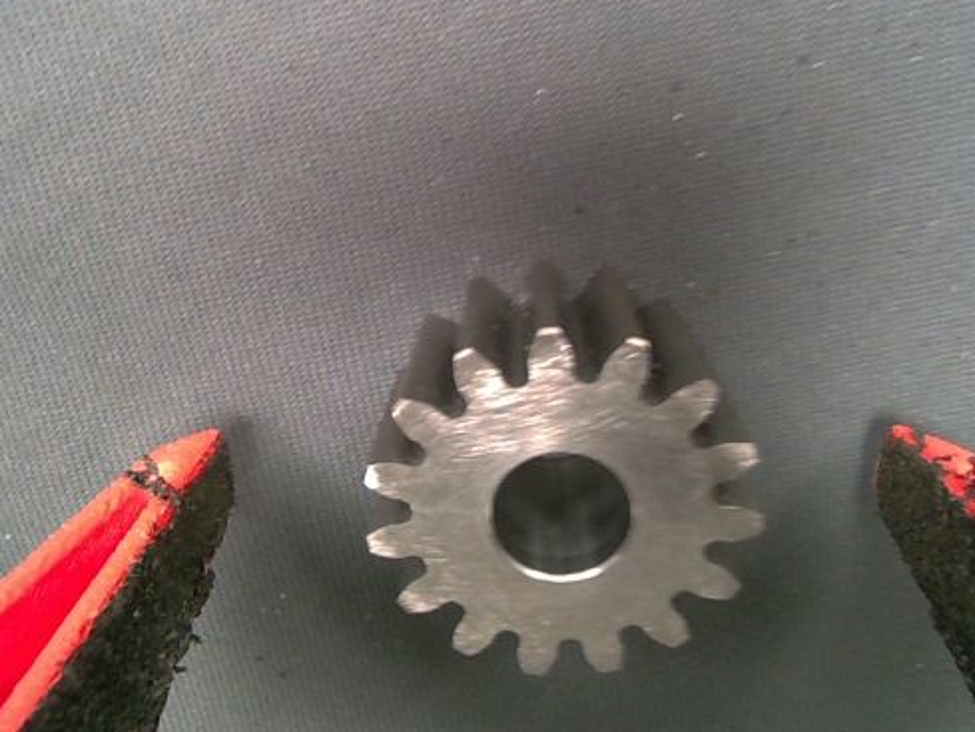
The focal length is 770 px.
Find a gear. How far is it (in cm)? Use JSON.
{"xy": [561, 493], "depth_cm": 9.6}
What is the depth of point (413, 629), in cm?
11.8
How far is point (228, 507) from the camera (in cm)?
9.8
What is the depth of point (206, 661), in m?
0.120
